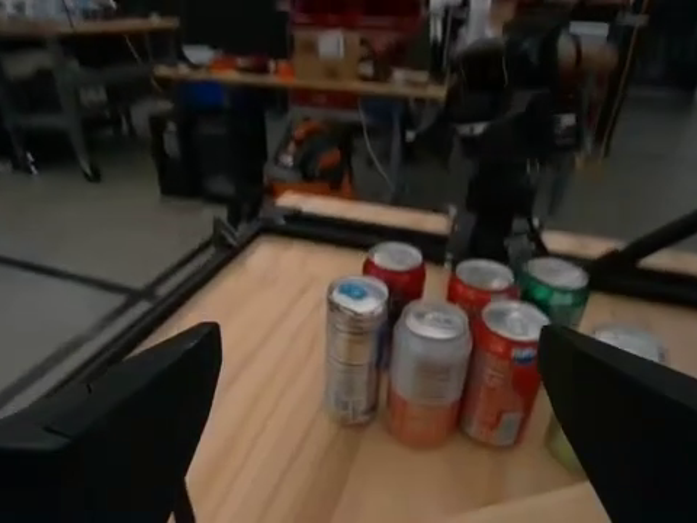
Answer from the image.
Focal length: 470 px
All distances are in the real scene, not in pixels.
Question: Any idea how far the spot at 270,420 is from the spot at 98,391?
Answer: Close to 0.40 m.

Question: How far away does the spot at 294,173 sit from the point where this was shot?
Answer: Depth: 2.30 m.

Question: Which is further into the scene, the spot at 215,80 or the spot at 98,391?
Answer: I'd go with the spot at 215,80.

Question: Distance of the spot at 244,160 relative to the spot at 215,80?
Answer: About 0.49 m.

Question: Between the spot at 294,173 and the spot at 64,260, what's the distance?
Answer: Roughly 1.26 m.

Question: What's the distance to the spot at 243,395 from the camera position?
Answer: Its depth is about 0.47 m.

Question: Estimate how far from the lens the spot at 244,160 is.
Answer: About 2.91 m from the camera.

